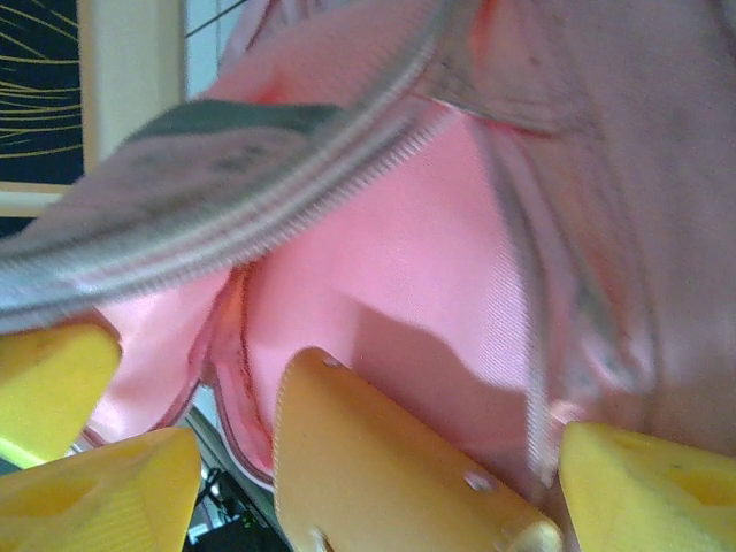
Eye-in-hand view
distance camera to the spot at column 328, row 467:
133 millimetres.
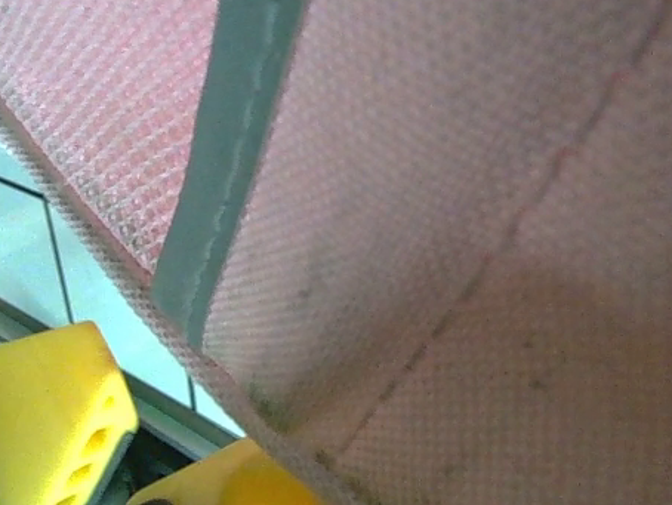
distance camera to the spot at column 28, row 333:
396 millimetres.
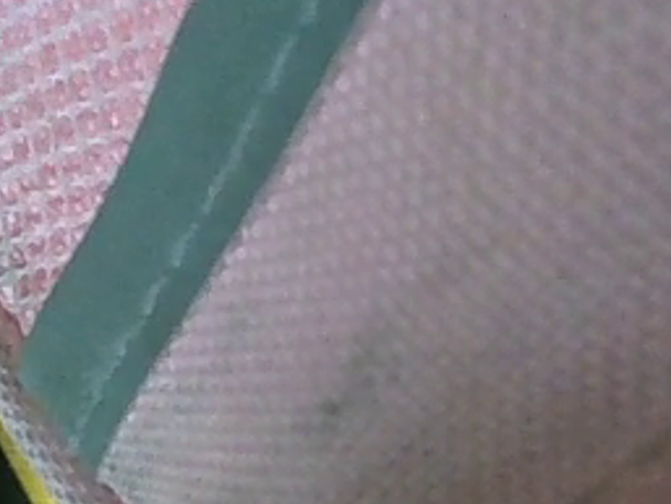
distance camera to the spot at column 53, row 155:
73 millimetres.
